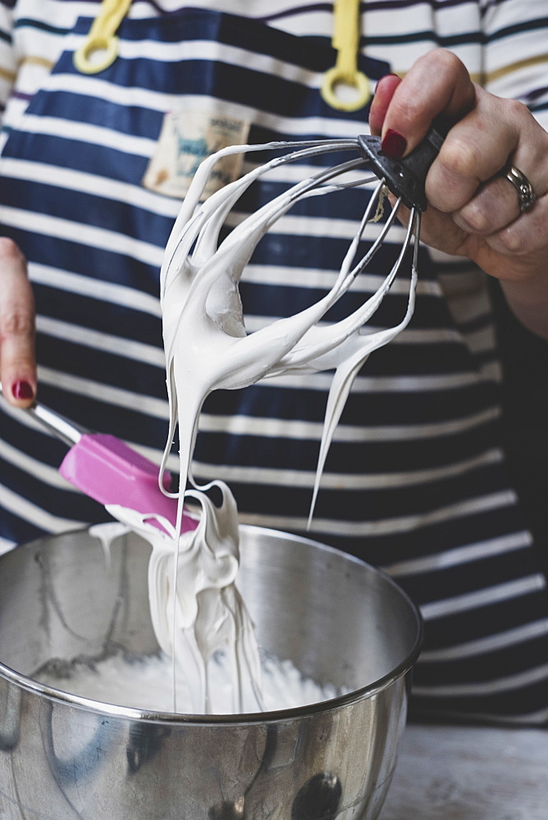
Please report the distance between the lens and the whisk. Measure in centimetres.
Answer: 52.0 centimeters
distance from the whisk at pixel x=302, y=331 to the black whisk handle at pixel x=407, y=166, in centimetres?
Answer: 8.3 centimeters
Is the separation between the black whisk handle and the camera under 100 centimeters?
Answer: yes
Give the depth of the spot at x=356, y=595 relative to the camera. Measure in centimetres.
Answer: 62.6 centimeters
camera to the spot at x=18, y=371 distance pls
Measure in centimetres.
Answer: 64.0 centimeters
